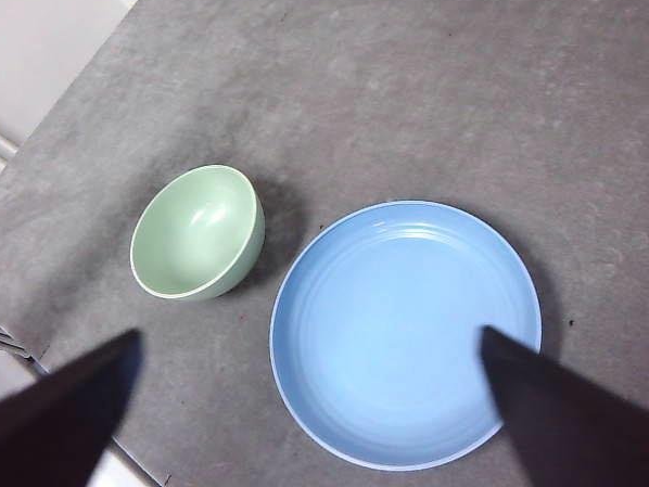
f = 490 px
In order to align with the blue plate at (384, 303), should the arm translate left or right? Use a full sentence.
Horizontally, the blue plate at (384, 303) is offset from the gripper to the right.
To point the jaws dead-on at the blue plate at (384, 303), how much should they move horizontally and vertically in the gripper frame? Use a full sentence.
The in-plane displacement from the gripper axis to the blue plate at (384, 303) amounts to 5.9cm to the right and 12.7cm down.
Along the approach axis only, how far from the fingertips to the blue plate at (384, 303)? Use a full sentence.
The forward distance from the fingertips along the gripper's axis to the blue plate at (384, 303) is 23.6cm.
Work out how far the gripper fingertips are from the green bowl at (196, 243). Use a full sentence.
Measured at the fingertips, my distance to the green bowl at (196, 243) is 39.9cm.
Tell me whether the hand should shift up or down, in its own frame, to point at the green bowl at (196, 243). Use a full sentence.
In the gripper's own frame, pointing straight at the green bowl at (196, 243) requires the gripper to move down.
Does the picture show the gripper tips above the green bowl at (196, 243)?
No.
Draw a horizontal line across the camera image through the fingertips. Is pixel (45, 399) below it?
Yes.
